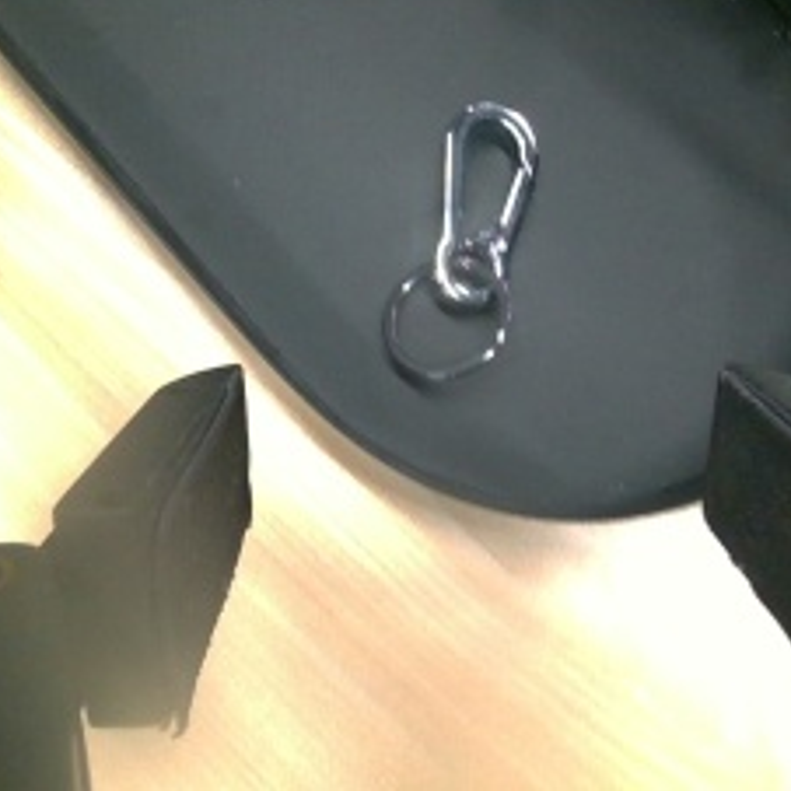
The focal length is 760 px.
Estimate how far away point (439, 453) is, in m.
0.18
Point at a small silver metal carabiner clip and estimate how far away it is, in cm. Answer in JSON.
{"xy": [467, 274], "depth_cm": 18.2}
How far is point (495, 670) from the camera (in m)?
0.17
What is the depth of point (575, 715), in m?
0.17
